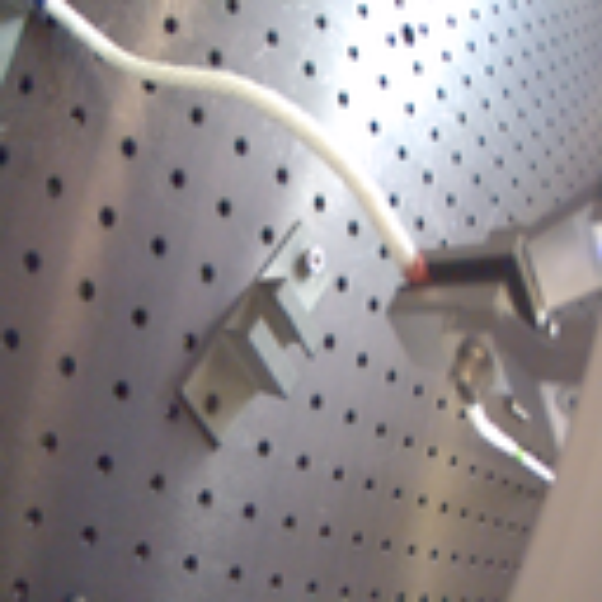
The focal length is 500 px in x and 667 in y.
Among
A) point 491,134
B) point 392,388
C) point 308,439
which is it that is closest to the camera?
point 308,439

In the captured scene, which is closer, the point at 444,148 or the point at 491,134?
the point at 444,148

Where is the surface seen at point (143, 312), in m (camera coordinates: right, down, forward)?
(-0.070, 0.003, 0.207)

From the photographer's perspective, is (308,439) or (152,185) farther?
(308,439)

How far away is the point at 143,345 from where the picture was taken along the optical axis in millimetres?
204

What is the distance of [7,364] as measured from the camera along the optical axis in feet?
0.56

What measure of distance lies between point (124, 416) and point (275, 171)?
0.11 metres

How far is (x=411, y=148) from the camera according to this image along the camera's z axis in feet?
0.99

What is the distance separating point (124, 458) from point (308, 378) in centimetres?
9.9

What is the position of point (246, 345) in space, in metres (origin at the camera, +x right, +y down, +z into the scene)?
(-0.025, 0.013, 0.209)

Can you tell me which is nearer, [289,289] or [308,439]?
[289,289]

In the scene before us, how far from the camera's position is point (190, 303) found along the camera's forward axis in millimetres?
217

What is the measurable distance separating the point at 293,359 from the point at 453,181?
15.7 cm

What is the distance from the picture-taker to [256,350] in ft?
0.67

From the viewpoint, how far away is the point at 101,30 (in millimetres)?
191

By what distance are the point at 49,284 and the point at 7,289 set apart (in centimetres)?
1.8

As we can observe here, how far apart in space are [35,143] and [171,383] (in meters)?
0.10

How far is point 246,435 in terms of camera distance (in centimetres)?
23.3

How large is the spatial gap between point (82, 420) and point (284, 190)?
128mm

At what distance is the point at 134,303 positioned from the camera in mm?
202

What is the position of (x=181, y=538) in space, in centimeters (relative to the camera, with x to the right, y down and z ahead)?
(-5.7, 8.1, 21.3)

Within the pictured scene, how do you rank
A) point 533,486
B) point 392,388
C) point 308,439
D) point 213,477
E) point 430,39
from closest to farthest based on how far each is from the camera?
point 213,477 < point 308,439 < point 392,388 < point 430,39 < point 533,486

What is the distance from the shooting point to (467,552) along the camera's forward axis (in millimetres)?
339
